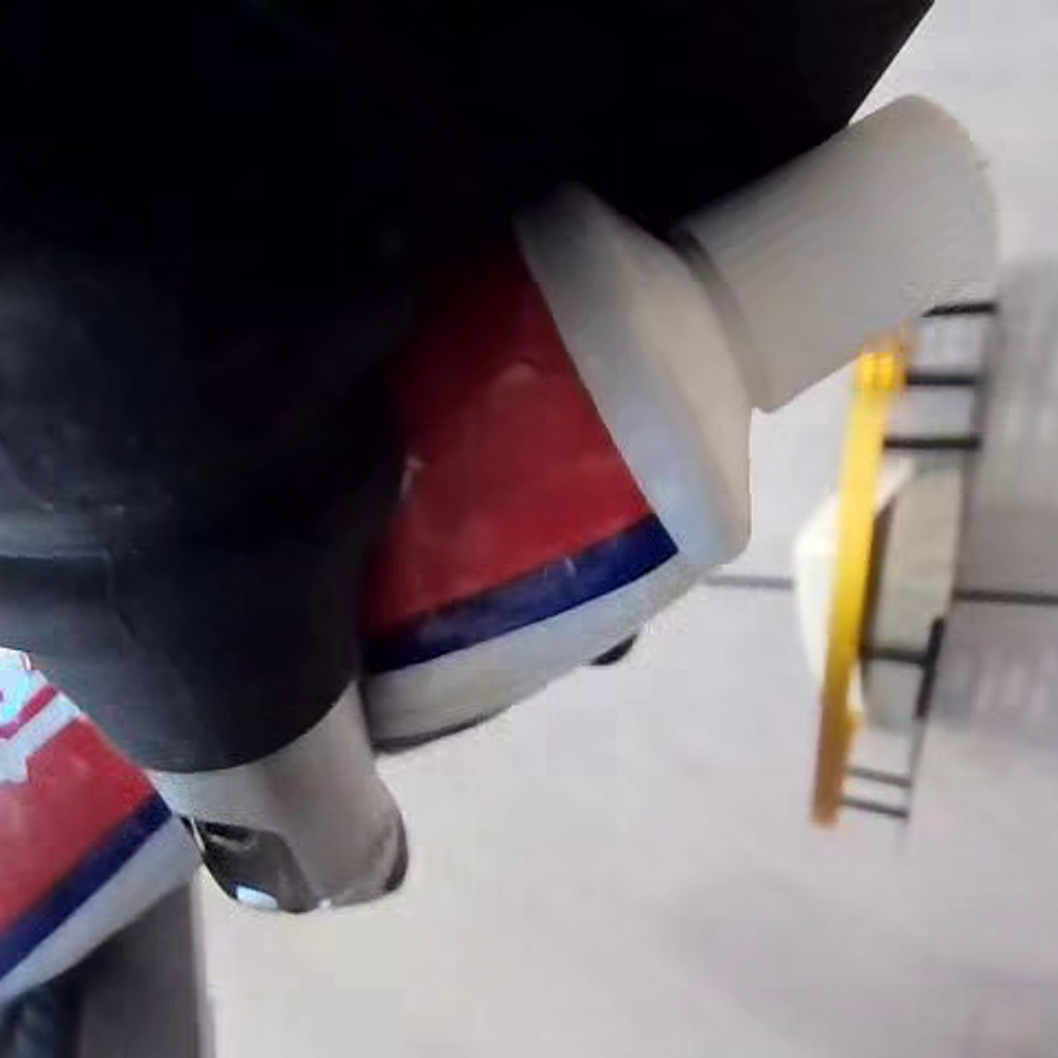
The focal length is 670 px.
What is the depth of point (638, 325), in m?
0.072
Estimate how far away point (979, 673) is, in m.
0.422
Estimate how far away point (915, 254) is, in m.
0.080
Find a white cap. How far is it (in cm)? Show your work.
Location: (869, 230)
Opposite edges: (724, 318), (981, 169)
Apparent size = sqrt((981 - 724)**2 + (318 - 169)**2) = 297 px
Actual size ~ 3.6 cm
Depth = focal length * actual size / apparent size = 670 * 3.6 / 297 = 8.1 cm
